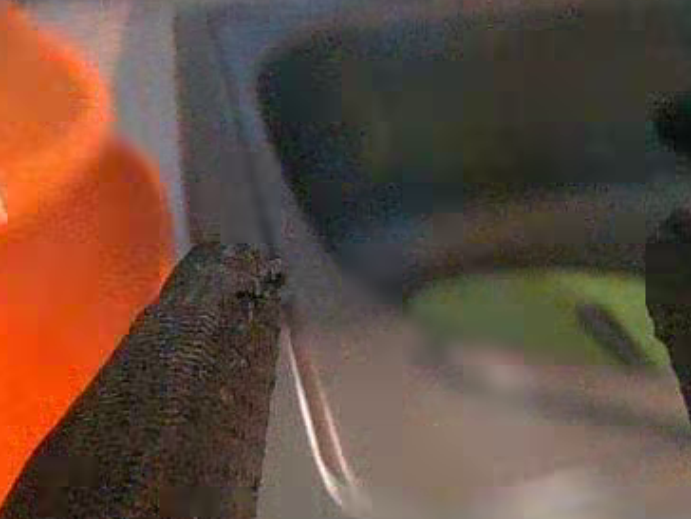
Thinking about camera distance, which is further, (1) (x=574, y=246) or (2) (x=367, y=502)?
(1) (x=574, y=246)

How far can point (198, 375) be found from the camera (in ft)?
0.24

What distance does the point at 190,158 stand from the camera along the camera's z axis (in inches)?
11.75

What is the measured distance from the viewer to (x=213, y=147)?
12.04 inches

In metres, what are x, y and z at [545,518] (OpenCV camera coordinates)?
(0.040, 0.052, 0.152)

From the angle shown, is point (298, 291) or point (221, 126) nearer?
point (298, 291)

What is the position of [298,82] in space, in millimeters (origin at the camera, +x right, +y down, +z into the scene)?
(-25, -96, 415)

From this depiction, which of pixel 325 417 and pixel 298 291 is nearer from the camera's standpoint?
pixel 325 417

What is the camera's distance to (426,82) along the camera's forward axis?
0.47 m

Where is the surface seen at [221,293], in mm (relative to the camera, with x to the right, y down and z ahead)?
(-14, 4, 86)

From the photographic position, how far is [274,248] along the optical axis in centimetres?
24.3

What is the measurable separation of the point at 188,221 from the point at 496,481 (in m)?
0.14

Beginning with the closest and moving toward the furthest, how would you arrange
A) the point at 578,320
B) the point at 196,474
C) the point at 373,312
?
the point at 196,474 < the point at 373,312 < the point at 578,320

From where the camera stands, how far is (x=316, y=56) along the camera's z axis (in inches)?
16.74

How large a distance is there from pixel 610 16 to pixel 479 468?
40.0cm

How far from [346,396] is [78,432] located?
0.12m

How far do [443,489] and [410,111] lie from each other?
1.122 feet

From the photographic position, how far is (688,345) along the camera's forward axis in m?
0.09

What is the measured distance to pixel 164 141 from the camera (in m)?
0.32

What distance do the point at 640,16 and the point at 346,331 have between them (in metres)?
0.38

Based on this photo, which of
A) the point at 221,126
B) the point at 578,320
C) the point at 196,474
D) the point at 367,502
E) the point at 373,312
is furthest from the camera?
the point at 578,320

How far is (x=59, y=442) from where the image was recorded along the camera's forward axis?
6.7 cm

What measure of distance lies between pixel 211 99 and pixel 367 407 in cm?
20.9
